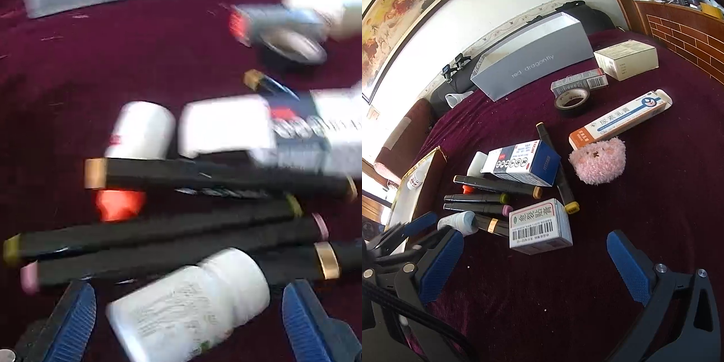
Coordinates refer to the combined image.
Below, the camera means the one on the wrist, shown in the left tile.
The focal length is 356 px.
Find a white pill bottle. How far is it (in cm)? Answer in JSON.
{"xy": [190, 309], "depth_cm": 11.9}
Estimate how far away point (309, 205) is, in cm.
19.0
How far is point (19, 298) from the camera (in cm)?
14.8
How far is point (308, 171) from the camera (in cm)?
18.3
